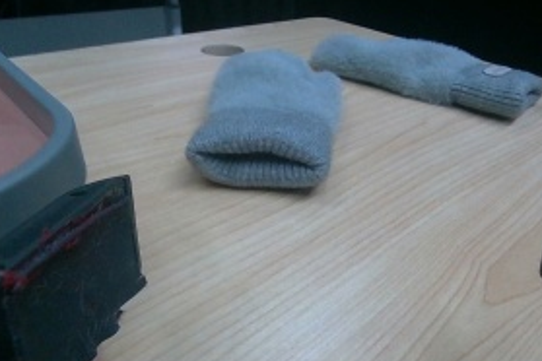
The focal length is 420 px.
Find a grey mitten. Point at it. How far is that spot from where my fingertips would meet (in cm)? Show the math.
Where the fingertips would meet: at (337, 208), depth ≈ 11.4 cm
Grey mitten: at (259, 146), depth ≈ 23.3 cm
Ahead = object depth − fingertip depth = 23.3 − 11.4 = 11.9 cm
Right of the fingertips ≈ -3.3 cm
Down from the fingertips ≈ -2.6 cm
Straight-line distance = √(ahead² + right² + down²) = √(11.9² + (-3.3)² + (-2.6)²) = 12.6 cm
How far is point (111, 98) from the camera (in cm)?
35.5
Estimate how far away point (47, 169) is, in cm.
9.2
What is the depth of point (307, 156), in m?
0.23
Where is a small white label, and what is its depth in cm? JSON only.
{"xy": [494, 68], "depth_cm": 37.8}
